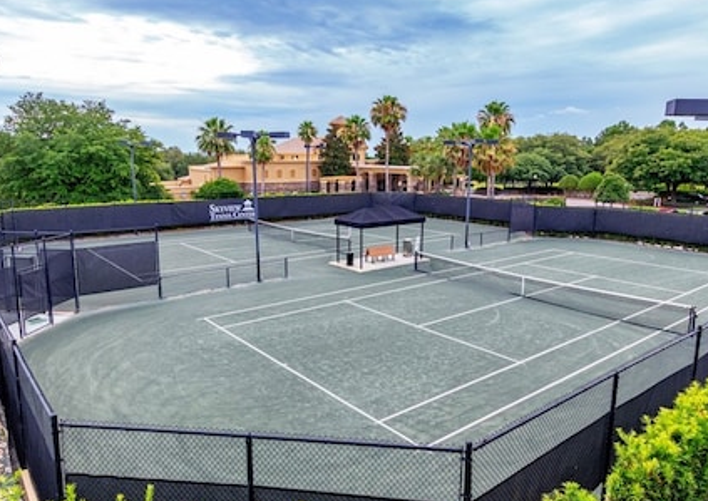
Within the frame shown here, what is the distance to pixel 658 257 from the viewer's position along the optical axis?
28082 mm

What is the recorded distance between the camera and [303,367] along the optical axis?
12.9 m

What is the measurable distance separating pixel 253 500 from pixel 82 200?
3899 cm

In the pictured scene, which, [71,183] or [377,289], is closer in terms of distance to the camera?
[377,289]

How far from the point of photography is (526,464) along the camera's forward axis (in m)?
5.91

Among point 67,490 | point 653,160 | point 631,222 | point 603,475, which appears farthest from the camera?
point 653,160

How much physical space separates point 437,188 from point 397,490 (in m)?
65.5

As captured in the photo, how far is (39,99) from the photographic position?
44.9 metres

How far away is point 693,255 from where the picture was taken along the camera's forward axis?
93.5 feet

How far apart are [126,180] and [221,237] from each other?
12194mm

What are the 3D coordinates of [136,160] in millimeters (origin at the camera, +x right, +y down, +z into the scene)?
(-17619, -7390, 42053)

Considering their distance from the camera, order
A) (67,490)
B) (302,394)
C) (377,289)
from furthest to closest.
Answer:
(377,289), (302,394), (67,490)

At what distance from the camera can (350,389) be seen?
11669 millimetres

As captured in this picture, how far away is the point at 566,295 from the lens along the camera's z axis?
19.7 meters

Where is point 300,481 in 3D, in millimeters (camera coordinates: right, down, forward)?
(-842, 3666, 8360)

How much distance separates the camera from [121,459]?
27.8 feet

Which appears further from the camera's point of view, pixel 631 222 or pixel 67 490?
pixel 631 222

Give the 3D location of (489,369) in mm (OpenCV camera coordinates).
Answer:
(3351, 2909, 12721)

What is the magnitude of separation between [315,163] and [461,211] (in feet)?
107

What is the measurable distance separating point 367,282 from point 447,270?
443 cm

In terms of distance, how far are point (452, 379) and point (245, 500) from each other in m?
7.29

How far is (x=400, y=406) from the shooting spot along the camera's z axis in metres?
10.9

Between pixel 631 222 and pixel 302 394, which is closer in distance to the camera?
pixel 302 394
